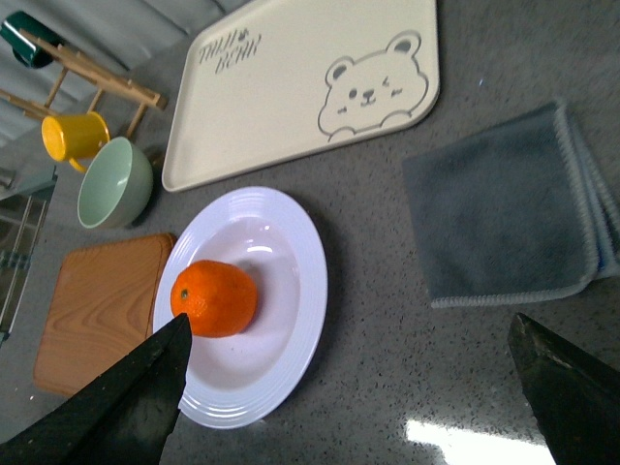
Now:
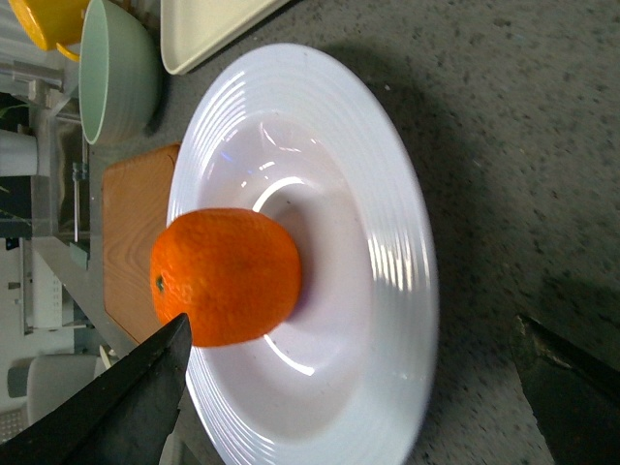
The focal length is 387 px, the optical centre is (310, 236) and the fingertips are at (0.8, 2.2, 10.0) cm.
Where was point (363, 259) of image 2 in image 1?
[294, 288]
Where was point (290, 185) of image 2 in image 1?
[252, 256]
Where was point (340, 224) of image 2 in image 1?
[282, 273]
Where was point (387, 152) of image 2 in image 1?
[311, 235]
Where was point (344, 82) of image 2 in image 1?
[294, 206]
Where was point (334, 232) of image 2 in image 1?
[278, 279]
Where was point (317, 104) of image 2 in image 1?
[280, 214]
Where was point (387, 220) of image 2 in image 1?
[310, 268]
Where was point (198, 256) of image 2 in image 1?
[212, 276]
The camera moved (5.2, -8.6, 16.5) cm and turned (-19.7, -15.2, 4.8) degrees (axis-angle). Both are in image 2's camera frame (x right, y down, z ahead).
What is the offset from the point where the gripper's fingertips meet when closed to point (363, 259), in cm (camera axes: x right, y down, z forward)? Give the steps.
In image 1: (294, 288)
Lens distortion: small
With the camera's turn undone = (294, 288) rotated by (19.7, 15.2, -4.8) degrees = (398, 149)
Disparity in y = 149 - 259 = -110 px
Pixels from centre = 149 - 236 = -87 px
Depth = (focal length * move down - pixels from centre * move ahead) / disparity = (387 * (-8.6) - (-87) * 16.5) / (-110) = (-3328.2 - (-1435.5)) / (-110) = -1892.7 / (-110) = 17.2 cm
Right of the camera = (x - centre x) * depth / focal length = (363 - 310) * 17.2 / 387 = 2.4 cm
Down from the camera = (y - centre y) * depth / focal length = (259 - 236) * 17.2 / 387 = 1.0 cm
From the fingertips = (right, down, depth) - fingertips = (2.4, 1.0, 17.2) - (0.8, 2.2, 10.0) = (1.6, -1.2, 7.2) cm
Is that point where the fingertips would close? no
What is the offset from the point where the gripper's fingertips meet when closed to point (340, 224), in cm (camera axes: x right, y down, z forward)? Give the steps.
In image 1: (282, 273)
Lens distortion: small
With the camera's turn undone = (282, 273) rotated by (19.7, 15.2, -4.8) degrees = (385, 134)
Disparity in y = 134 - 224 = -90 px
Pixels from centre = 134 - 236 = -102 px
Depth = (focal length * move down - pixels from centre * move ahead) / disparity = (387 * (-8.6) - (-102) * 16.5) / (-90) = (-3328.2 - (-1683)) / (-90) = -1645.2 / (-90) = 18.3 cm
Right of the camera = (x - centre x) * depth / focal length = (340 - 310) * 18.3 / 387 = 1.4 cm
Down from the camera = (y - centre y) * depth / focal length = (224 - 236) * 18.3 / 387 = -0.6 cm
From the fingertips = (right, down, depth) - fingertips = (1.4, -0.6, 18.3) - (0.8, 2.2, 10.0) = (0.6, -2.8, 8.3) cm
Is that point where the fingertips would close? no
